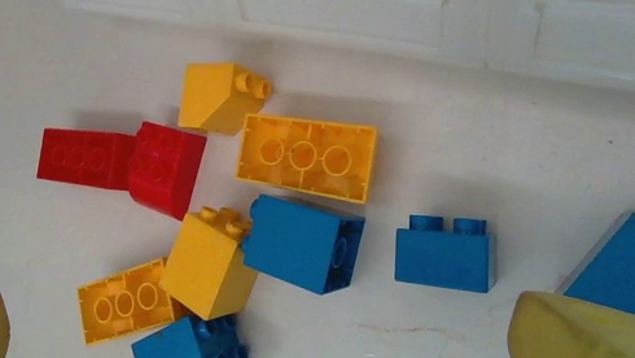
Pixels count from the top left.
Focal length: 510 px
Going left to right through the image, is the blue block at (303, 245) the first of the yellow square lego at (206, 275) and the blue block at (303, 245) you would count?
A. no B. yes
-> A.
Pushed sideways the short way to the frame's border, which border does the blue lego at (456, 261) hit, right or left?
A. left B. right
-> B.
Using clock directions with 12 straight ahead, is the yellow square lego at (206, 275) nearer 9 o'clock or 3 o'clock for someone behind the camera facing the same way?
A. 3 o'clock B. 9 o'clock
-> B.
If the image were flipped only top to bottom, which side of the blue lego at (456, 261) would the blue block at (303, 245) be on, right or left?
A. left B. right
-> A.
